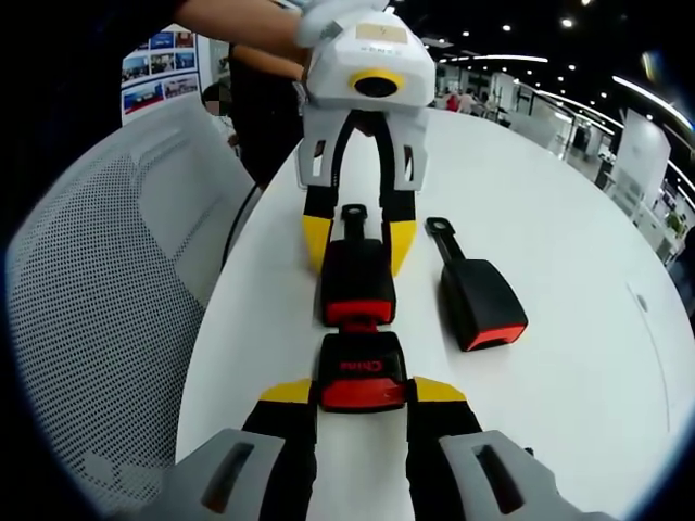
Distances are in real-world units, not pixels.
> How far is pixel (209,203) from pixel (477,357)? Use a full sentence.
Going straight from pixel (209,203) to pixel (477,357) covers 310 mm.
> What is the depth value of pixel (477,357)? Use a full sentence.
The z-distance from the camera to pixel (477,357) is 141 mm.
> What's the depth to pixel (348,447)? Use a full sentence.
In camera coordinates, pixel (348,447) has a depth of 105 mm.
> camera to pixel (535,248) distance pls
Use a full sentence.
Along the camera's viewing axis, pixel (535,248) is 224 mm out.
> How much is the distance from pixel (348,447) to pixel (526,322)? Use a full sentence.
A string stretched from pixel (348,447) to pixel (526,322) would measure 141 mm.
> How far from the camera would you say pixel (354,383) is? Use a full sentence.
The distance between the camera and pixel (354,383) comes out to 107 mm.
